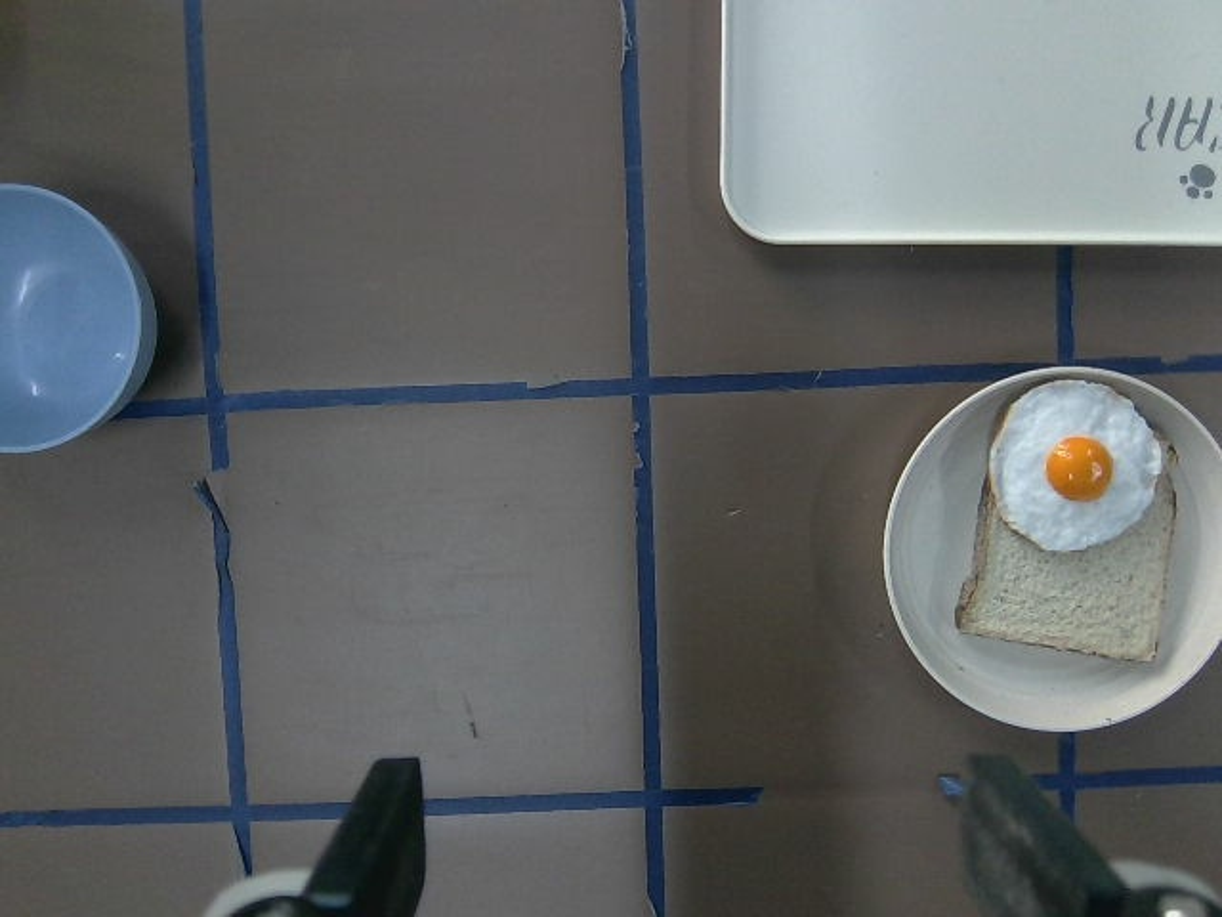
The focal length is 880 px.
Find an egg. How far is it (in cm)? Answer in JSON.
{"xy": [1075, 457], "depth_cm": 46.7}
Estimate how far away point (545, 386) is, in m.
0.497
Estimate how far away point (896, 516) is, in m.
0.478
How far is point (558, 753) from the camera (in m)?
0.511
